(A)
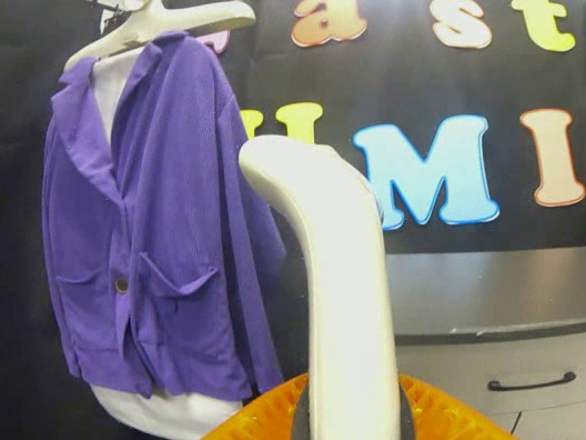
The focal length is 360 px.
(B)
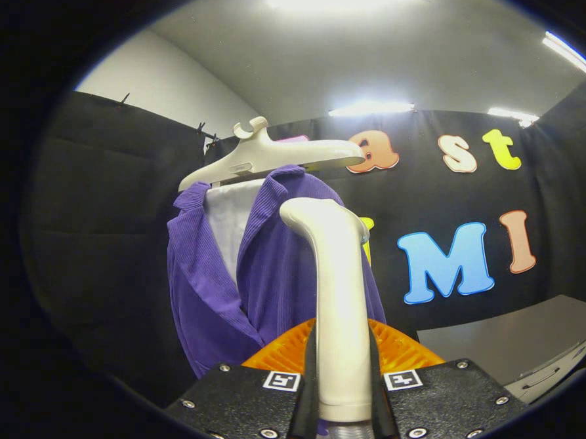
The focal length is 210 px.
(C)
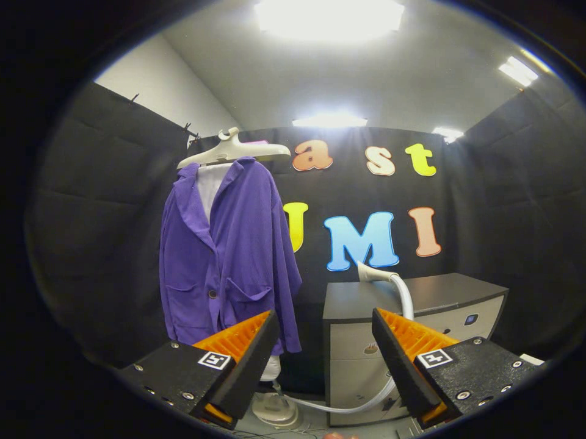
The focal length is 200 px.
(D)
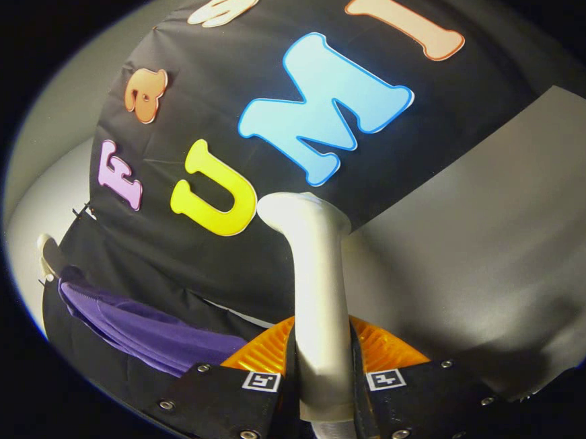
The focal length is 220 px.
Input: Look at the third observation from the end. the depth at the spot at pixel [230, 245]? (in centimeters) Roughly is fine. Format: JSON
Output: {"value_cm": 34}
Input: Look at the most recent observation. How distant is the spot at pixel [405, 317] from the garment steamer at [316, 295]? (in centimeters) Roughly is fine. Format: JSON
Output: {"value_cm": 13}
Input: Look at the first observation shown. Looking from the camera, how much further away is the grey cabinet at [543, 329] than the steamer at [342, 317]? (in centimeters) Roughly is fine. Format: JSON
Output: {"value_cm": 18}
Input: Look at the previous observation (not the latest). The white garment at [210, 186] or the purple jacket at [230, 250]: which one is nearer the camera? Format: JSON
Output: {"value": "purple jacket"}
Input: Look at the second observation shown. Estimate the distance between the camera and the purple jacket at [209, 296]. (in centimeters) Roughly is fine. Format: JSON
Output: {"value_cm": 28}
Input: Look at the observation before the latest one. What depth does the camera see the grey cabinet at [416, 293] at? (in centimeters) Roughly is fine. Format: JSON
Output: {"value_cm": 44}
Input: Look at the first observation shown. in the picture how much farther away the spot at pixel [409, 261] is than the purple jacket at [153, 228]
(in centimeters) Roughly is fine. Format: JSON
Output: {"value_cm": 13}
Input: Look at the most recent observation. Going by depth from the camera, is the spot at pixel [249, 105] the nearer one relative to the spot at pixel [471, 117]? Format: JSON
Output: {"value": false}
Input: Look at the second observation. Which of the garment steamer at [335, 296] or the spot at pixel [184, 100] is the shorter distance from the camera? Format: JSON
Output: {"value": "garment steamer at [335, 296]"}
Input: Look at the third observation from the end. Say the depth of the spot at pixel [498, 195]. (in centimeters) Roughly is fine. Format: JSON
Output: {"value_cm": 57}
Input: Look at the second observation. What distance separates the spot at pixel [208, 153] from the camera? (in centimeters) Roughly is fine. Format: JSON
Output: {"value_cm": 133}
